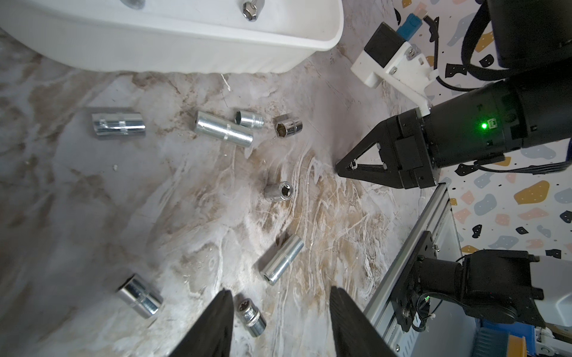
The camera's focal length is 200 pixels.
Question: What would it take, sideways and vertically, for the arm to point at the cylindrical chrome socket seen at (213, 127)?
Answer: 5.4 cm left, 5.5 cm up

Question: Can you confirm the jaws are lined up with the short socket seen at (255, 322) to within 3.6 cm? (yes/no)
Answer: No

Question: Forward distance along the gripper's pointing direction, fingertips to the short socket seen at (255, 322)?
Answer: Approximately 3.7 cm

Question: How much further along its pointing direction must the tool tip go to reach the level of the cylindrical chrome socket seen at (213, 127)?
Answer: Approximately 9.7 cm

